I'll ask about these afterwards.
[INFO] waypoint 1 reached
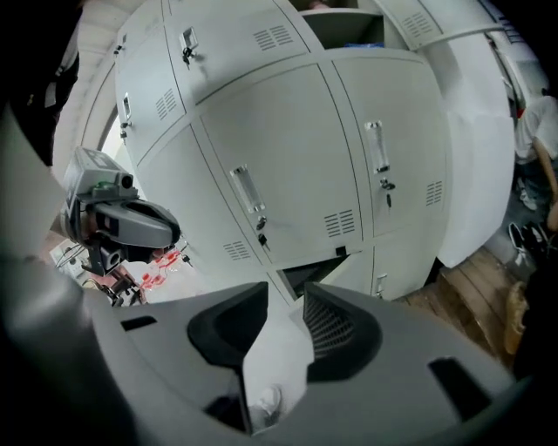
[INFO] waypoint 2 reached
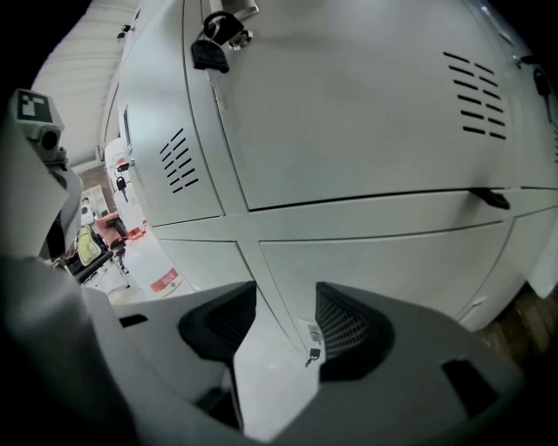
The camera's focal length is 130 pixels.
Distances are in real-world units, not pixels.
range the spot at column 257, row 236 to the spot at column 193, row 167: 9.7 cm
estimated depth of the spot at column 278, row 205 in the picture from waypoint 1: 29.1 cm
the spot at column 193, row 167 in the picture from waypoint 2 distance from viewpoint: 11.4 cm
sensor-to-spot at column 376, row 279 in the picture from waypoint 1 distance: 36.9 cm
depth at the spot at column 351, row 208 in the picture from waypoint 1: 27.6 cm
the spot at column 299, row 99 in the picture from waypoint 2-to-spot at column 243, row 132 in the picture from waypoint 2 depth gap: 2.1 cm
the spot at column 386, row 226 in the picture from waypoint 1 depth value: 28.3 cm
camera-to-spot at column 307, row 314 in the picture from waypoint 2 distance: 16.2 cm
